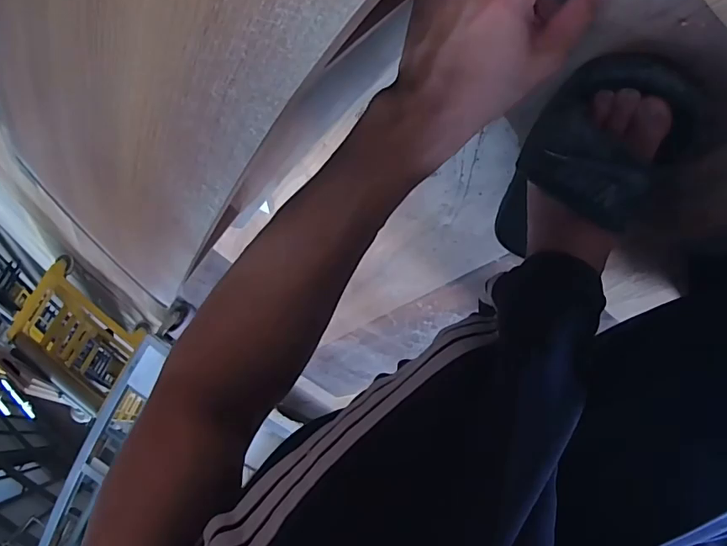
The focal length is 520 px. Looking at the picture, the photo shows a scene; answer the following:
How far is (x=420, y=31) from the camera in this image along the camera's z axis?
0.963 feet

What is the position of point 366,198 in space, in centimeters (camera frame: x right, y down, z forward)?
(0.1, -4.6, 32.0)

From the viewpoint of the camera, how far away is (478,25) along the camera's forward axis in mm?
261

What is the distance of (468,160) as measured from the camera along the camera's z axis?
1.699ft

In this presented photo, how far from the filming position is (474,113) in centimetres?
29.4

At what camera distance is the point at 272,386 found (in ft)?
1.14

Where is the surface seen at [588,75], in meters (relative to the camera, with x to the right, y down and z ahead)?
(0.163, -0.150, 0.342)

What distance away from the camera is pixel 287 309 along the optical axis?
0.33 m

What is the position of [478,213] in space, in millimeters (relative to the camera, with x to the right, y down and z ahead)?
(130, -68, 577)

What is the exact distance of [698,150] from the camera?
33.8cm

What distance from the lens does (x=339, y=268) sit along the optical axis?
0.34 metres

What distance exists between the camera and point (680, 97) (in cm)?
30.7

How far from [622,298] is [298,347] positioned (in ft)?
1.32
